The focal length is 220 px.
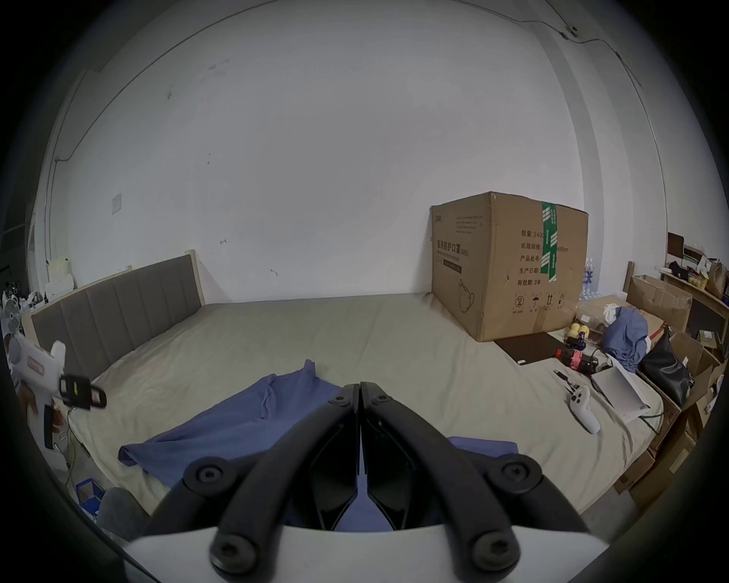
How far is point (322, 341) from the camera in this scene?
0.730 meters

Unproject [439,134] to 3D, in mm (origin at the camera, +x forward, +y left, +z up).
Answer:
(961, -425, 889)

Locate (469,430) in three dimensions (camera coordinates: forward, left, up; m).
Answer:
(0.343, -0.211, -0.277)

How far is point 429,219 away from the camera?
1.122 metres

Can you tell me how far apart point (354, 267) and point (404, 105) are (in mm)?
999

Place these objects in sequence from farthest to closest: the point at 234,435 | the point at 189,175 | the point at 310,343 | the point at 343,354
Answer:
1. the point at 189,175
2. the point at 310,343
3. the point at 343,354
4. the point at 234,435

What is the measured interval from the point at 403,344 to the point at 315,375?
0.297m

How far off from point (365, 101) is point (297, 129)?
1.366ft

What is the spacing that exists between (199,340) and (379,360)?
2.469ft

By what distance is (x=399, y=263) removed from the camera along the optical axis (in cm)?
119.4

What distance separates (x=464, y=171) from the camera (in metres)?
1.029

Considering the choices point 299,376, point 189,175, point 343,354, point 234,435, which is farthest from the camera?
point 189,175

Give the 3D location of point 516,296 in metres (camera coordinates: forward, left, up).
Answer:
(0.611, -0.509, -0.014)

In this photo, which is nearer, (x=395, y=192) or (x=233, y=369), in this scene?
(x=233, y=369)

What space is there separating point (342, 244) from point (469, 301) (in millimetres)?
722

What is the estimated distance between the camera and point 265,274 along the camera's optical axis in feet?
3.917

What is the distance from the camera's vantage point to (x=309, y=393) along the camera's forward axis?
1.568ft

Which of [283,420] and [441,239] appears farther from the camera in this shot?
[441,239]

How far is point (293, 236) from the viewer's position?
113.6cm

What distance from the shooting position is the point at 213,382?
0.493 meters

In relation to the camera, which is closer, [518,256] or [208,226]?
[518,256]

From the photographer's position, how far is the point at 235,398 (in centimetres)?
44.1

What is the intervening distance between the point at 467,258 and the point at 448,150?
0.726 meters
